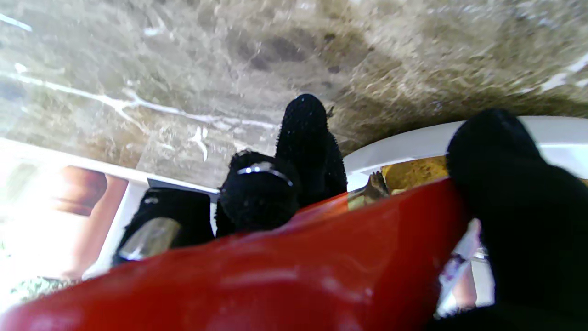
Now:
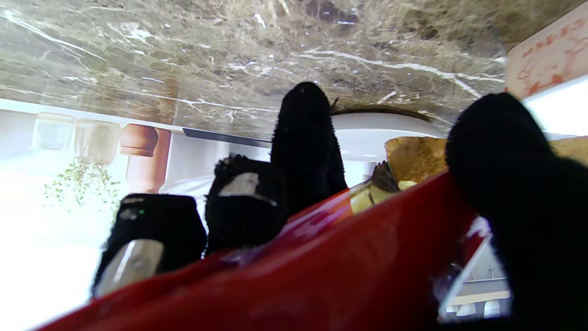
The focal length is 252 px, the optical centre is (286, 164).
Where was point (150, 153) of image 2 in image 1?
[87, 211]
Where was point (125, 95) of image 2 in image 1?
[9, 89]
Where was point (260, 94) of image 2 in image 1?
[242, 62]
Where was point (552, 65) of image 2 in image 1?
out of view
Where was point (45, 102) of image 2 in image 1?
out of view
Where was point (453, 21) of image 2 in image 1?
out of view
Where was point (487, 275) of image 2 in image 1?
out of view
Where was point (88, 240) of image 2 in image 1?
out of view
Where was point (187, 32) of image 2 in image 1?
out of view
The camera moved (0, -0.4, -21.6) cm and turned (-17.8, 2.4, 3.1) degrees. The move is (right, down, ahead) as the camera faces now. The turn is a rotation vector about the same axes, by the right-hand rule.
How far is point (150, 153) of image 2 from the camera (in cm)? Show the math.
Same point in image 1: (87, 211)
Lens distortion: small
Without the rotation = (87, 211) rotated by (17.8, -2.4, -3.1) degrees = (73, 144)
Disparity in x = 73 - 150 = -77 px
Pixels from centre = 73 - 286 = -213 px
Depth = (focal length × move right - pixels from centre × move ahead) / disparity = (252 × 0 - (-213) × (-21.6)) / (-77) = (0 - 4600.8) / (-77) = -4600.8 / (-77) = 59.8 cm
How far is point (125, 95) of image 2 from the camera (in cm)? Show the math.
Same point in image 1: (9, 89)
Lens distortion: too large to triangulate
Depth ≈ 38.8 cm
